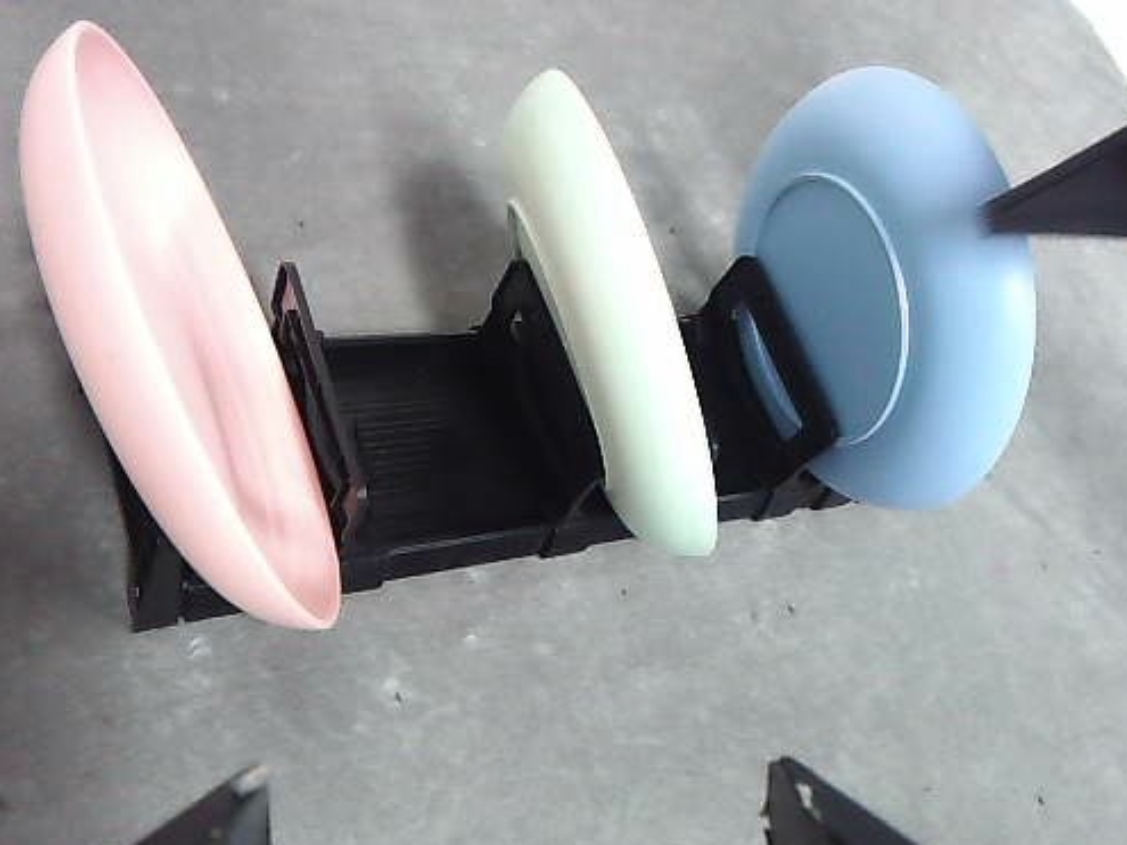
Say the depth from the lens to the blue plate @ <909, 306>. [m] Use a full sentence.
The blue plate @ <909, 306> has a depth from the camera of 0.411 m.
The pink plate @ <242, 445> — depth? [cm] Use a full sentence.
The depth of the pink plate @ <242, 445> is 38.7 cm.
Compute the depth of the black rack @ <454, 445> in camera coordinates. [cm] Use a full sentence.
From where the picture was taken, the black rack @ <454, 445> is about 48.5 cm away.
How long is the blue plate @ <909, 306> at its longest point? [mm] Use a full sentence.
Judging from the image, the blue plate @ <909, 306> is about 183 mm long.
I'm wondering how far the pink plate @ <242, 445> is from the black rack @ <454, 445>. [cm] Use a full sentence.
The distance from the black rack @ <454, 445> to the pink plate @ <242, 445> is 12.2 cm.
